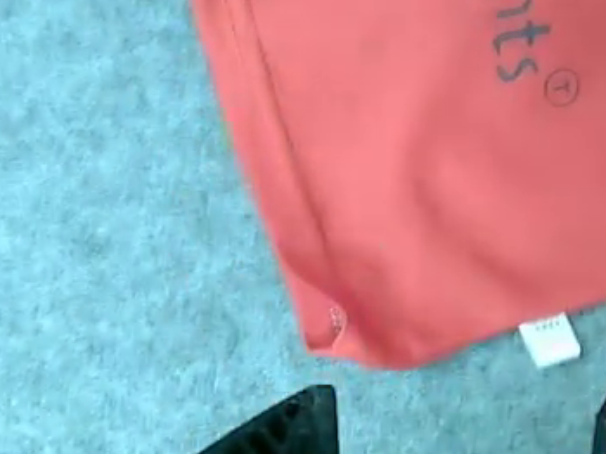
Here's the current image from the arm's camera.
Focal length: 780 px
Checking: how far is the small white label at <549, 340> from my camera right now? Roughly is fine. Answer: approx. 0.26 metres
